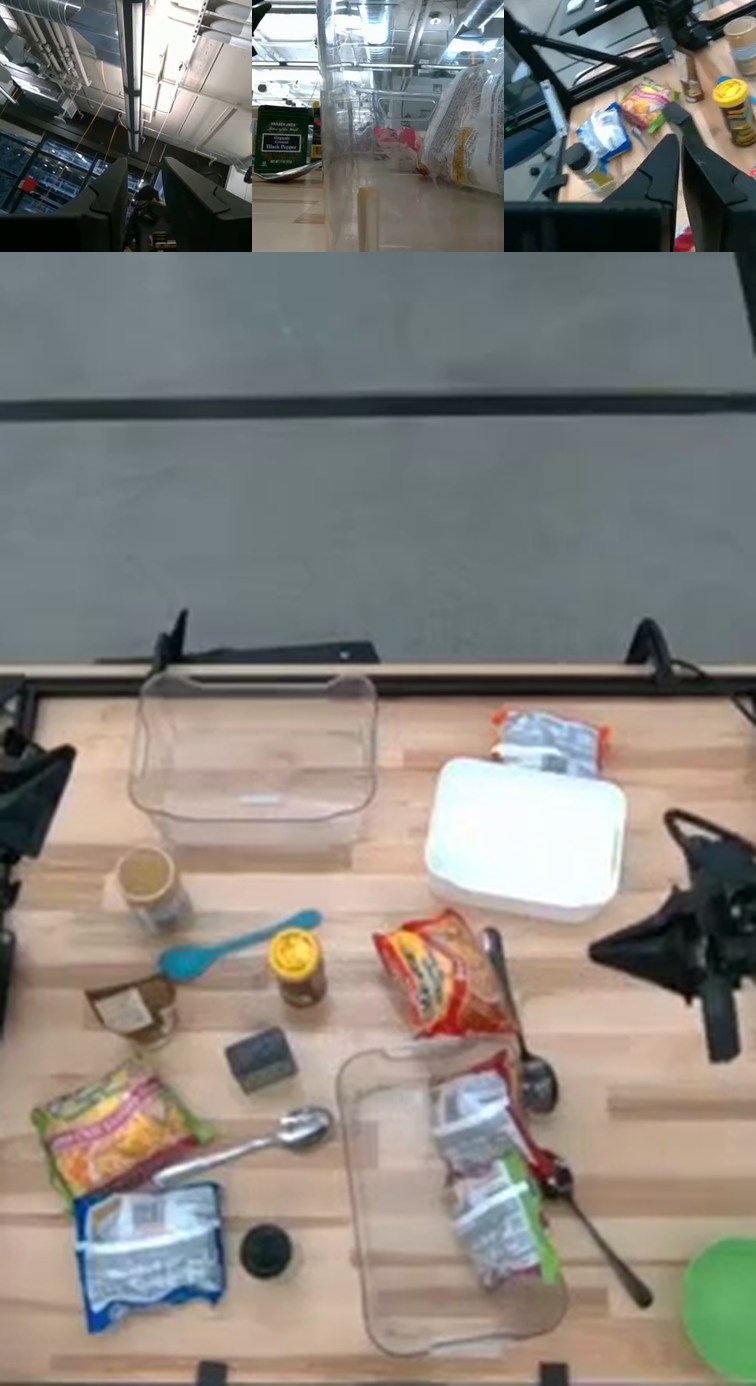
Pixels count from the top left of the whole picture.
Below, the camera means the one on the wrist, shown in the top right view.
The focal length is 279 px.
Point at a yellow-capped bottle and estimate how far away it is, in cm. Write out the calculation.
Location: (736, 110)
Edge pixels: (723, 114), (750, 107)
Size in the image = sqrt((750 - 723)^2 + (114 - 107)^2) = 28 px
Real size ≈ 4.1 cm
Distance = focal length * real size / size in the image = 279 * 4.1 / 28 = 40.9 cm
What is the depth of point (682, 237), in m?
0.273
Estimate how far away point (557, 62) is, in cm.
295.9
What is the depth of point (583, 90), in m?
0.800
